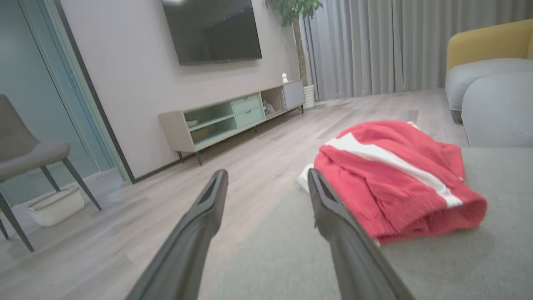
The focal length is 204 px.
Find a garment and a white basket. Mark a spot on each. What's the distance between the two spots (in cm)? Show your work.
Garment: pixel (395, 179), depth ≈ 23.8 cm
White basket: pixel (56, 206), depth ≈ 133.0 cm
Offset in the image plane ≈ 162.7 cm
Depth offset = 133.0 - 23.8 = 109.2 cm
Total distance = √(offset in the image plane² + depth offset²) = √(162.7² + 109.2²) = 195.9 cm
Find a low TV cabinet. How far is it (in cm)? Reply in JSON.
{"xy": [233, 118], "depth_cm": 209.4}
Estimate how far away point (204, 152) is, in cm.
225.5
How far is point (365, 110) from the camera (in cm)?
244.8
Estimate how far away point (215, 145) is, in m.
2.442
